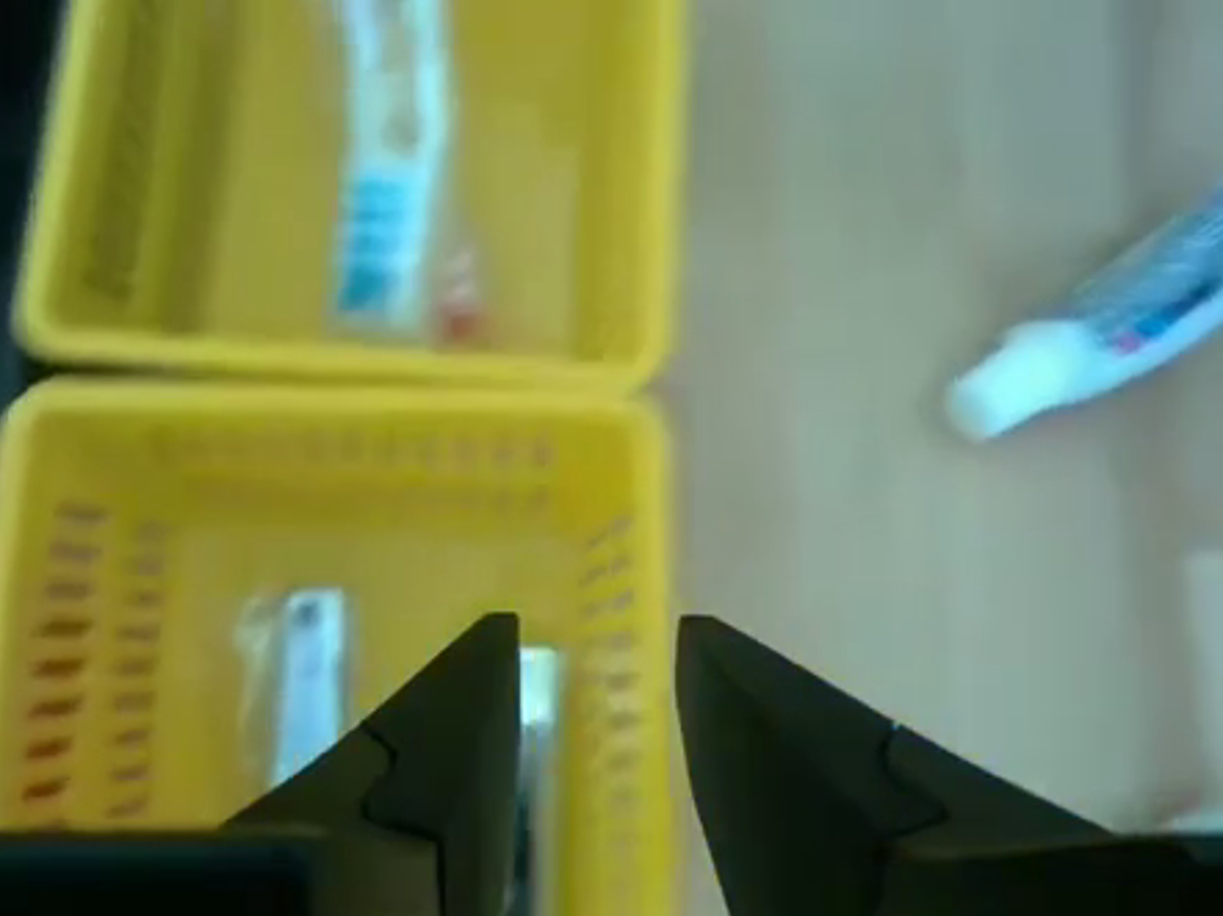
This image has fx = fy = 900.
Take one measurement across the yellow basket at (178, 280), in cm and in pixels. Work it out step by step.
True span ≈ 11.2 cm
Edge pixels: (46, 169), (676, 196)
Span in the image = √((676 − 46)² + (196 − 169)²) = 631 px
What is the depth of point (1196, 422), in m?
0.214
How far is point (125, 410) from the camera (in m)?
0.153
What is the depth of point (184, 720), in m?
0.193
